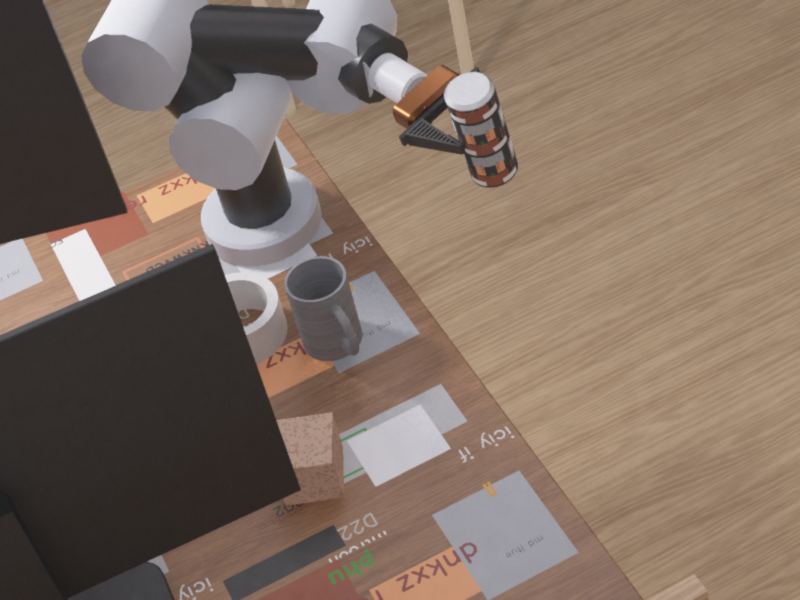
The actual length of the mug is close to 0.4 ft.
The estimated width of the mug is 0.2 ft.
From the box near column 314, row 457 to the mug near column 327, row 316 it is 0.6 ft.
Measured from the camera, the can is 5.5 ft away.
